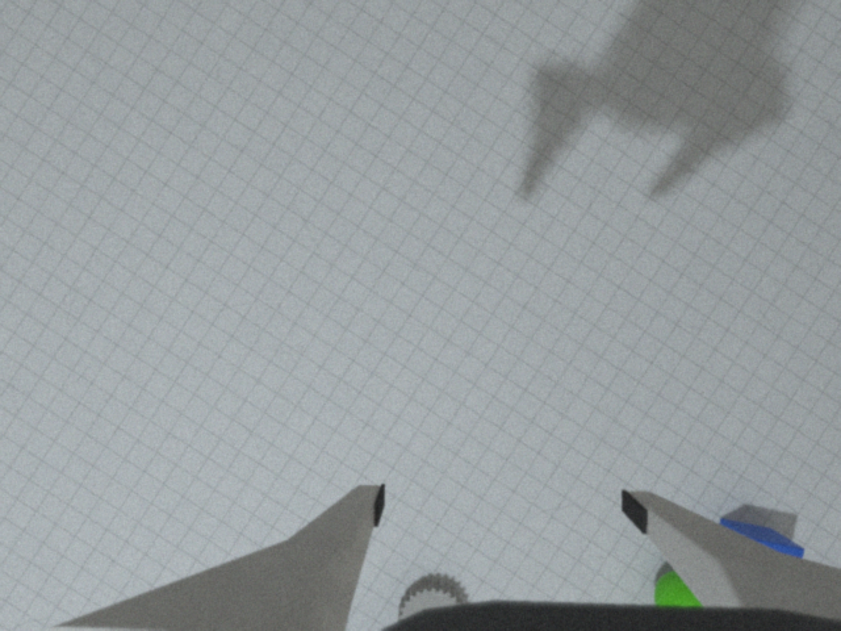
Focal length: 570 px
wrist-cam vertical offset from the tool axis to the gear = down by 15.7 centimeters
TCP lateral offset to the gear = left by 2.7 centimeters
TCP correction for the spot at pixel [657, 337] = right by 14.8 centimeters, up by 3.3 centimeters
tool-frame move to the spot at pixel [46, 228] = left by 31.7 centimeters, up by 11.6 centimeters, forward by 26.4 centimeters
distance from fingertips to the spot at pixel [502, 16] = 39.4 centimeters
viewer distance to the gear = 41.6 centimeters
